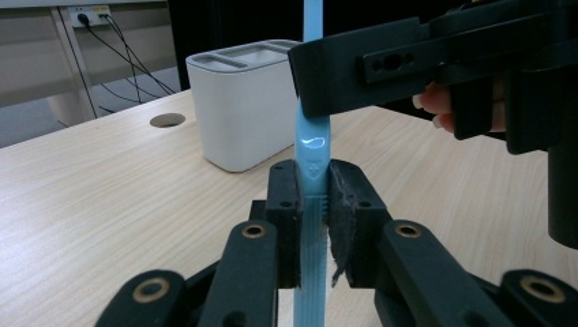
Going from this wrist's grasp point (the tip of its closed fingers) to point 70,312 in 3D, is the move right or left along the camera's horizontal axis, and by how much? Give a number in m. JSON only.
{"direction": "left", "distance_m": 0.149}

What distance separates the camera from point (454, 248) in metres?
0.24

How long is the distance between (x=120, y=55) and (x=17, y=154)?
47.73 inches

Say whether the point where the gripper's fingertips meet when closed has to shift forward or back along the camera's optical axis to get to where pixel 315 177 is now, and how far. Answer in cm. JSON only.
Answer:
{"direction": "back", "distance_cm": 2.0}

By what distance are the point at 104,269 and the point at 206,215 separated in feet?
0.28

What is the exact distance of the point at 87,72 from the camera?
134.9cm

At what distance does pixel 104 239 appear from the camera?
23.8 centimetres

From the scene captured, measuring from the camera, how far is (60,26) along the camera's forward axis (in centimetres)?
120.9

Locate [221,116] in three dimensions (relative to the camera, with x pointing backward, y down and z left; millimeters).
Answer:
(-284, -45, 65)

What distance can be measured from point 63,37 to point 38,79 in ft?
0.67

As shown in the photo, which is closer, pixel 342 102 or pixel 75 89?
pixel 342 102

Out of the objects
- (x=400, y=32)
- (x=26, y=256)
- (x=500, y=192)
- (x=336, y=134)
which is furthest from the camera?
(x=336, y=134)

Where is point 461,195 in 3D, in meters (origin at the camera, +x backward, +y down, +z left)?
(-0.306, 0.033, -0.179)

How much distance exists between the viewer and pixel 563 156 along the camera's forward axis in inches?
5.18

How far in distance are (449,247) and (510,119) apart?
163mm

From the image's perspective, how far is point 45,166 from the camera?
0.32m

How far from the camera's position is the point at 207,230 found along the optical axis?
25.1cm

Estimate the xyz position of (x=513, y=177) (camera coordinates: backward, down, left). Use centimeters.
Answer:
(-33.6, 1.6, -25.7)

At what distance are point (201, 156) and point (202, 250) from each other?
144 mm

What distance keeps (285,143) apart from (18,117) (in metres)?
2.13

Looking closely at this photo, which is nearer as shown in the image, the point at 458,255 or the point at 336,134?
the point at 458,255

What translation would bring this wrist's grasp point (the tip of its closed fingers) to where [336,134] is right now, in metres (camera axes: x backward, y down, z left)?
(-0.296, -0.048, -0.055)

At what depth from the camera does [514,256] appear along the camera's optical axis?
24.0 cm

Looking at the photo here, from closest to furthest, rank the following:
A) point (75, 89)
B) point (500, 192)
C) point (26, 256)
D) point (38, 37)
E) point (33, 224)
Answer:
point (26, 256) → point (33, 224) → point (500, 192) → point (38, 37) → point (75, 89)

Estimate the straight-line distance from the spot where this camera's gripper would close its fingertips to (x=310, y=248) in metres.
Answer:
0.03

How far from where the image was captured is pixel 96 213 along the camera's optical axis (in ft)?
0.86

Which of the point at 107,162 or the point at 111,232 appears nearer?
the point at 111,232
